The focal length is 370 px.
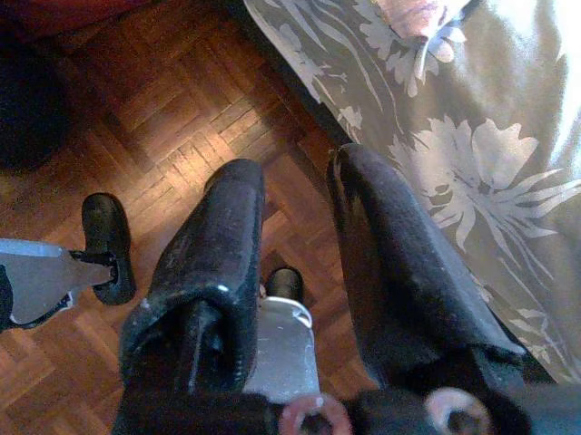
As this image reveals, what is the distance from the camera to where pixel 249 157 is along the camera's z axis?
661mm

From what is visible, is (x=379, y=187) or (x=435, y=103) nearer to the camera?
(x=379, y=187)

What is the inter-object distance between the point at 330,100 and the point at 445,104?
0.17 m

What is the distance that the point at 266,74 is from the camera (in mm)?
655

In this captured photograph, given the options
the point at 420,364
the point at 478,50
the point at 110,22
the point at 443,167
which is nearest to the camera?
the point at 420,364

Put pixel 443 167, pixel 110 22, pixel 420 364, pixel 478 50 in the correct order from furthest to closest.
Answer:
pixel 110 22 → pixel 443 167 → pixel 478 50 → pixel 420 364

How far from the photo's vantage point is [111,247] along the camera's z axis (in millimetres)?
622

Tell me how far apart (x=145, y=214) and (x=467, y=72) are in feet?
1.86

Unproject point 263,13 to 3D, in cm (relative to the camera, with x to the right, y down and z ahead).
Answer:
(-2.5, -22.0, 39.6)

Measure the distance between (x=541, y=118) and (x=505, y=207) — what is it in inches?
3.57

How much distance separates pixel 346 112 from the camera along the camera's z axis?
41.0cm

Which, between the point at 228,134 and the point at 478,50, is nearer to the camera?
the point at 478,50

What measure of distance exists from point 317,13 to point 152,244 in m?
0.49

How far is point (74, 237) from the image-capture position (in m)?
0.66

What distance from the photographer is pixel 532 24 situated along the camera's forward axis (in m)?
0.23

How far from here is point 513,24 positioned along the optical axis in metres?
0.23

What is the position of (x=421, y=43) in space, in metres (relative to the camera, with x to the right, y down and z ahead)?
(0.095, -0.121, 0.255)

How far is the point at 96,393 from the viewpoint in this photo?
666mm

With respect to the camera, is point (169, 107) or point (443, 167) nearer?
point (443, 167)

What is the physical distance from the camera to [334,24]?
315mm

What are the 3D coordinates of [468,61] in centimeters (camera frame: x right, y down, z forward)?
(12.6, -10.6, 25.0)

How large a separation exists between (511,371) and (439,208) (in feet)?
1.10
